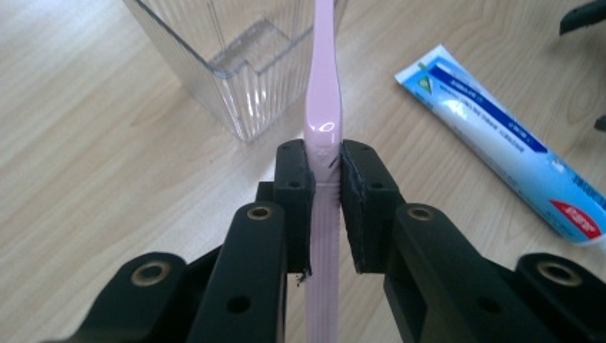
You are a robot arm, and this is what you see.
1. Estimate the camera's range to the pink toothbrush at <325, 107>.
10.1 centimeters or so.
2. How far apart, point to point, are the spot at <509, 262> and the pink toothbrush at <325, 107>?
It comes to 22.5 centimeters.
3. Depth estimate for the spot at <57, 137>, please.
Depth: 24.0 centimeters.
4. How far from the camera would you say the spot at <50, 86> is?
Approximately 25.1 centimeters.
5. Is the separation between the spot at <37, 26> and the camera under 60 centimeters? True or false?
true
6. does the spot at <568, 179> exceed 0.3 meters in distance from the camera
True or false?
false
